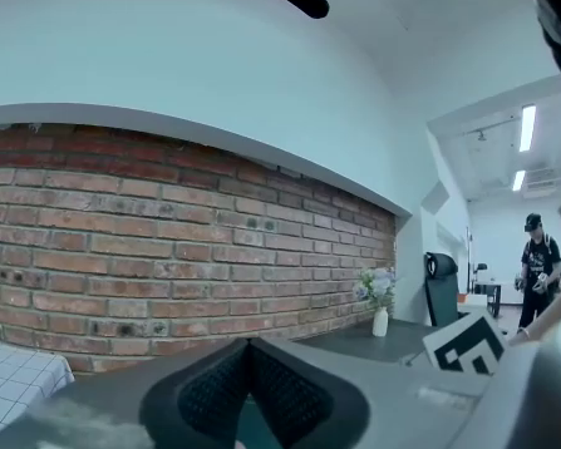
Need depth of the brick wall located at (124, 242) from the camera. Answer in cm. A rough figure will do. 40 centimetres
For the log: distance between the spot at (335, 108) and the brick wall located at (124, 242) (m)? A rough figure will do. 0.96 metres
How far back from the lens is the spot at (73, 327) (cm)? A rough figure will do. 27 centimetres
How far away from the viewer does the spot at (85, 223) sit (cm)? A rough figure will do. 34 centimetres
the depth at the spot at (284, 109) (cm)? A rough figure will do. 61 centimetres
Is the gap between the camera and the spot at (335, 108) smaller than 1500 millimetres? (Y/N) Y
